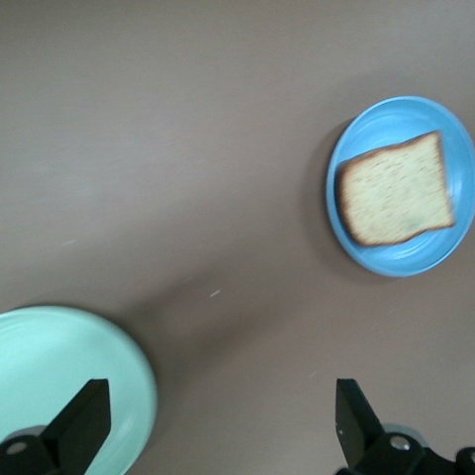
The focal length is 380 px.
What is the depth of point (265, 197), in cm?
40.8
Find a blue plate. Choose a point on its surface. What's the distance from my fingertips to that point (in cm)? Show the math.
Where the fingertips would meet: pixel (224, 386), depth ≈ 16.4 cm
Blue plate: pixel (388, 125), depth ≈ 43.1 cm
Ahead = object depth - fingertip depth = 43.1 - 16.4 = 26.7 cm
Right of the fingertips ≈ 16.8 cm
Down from the fingertips ≈ -19.4 cm
Straight-line distance = √(ahead² + right² + down²) = √(26.7² + 16.8² + (-19.4)²) = 37.0 cm
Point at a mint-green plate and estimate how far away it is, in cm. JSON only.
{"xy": [28, 380], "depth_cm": 35.3}
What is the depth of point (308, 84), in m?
0.408
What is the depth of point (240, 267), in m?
0.409
